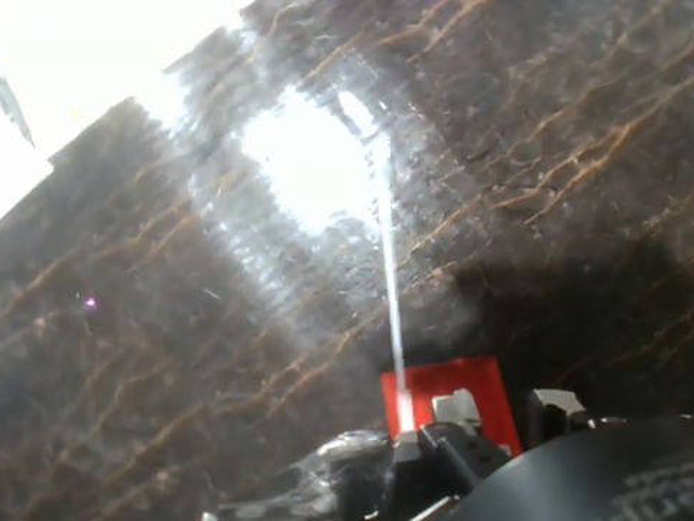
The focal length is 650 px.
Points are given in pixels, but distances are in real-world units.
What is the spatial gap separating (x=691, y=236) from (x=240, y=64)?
357 millimetres

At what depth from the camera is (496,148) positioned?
0.479m

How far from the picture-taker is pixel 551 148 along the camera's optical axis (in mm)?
477

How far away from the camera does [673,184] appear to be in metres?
0.474

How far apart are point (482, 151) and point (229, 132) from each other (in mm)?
187

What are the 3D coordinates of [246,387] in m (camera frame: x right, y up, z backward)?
(-0.075, -0.095, -0.499)

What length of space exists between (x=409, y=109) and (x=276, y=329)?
191 millimetres

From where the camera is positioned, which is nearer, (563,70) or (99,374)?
(563,70)

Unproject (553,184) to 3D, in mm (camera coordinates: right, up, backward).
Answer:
(153, 56, -479)

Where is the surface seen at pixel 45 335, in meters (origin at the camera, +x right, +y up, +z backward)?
(-0.223, -0.055, -0.503)

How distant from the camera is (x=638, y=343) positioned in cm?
48.3

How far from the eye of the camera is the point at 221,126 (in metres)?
0.488

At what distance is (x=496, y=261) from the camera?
48.4 centimetres

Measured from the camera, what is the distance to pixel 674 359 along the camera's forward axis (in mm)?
483

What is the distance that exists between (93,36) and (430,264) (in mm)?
294

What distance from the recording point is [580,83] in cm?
47.3

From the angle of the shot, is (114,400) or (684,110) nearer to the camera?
(684,110)

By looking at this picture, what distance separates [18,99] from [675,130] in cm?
48.1

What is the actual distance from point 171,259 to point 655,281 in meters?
0.362

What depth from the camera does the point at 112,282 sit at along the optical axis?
49.8cm
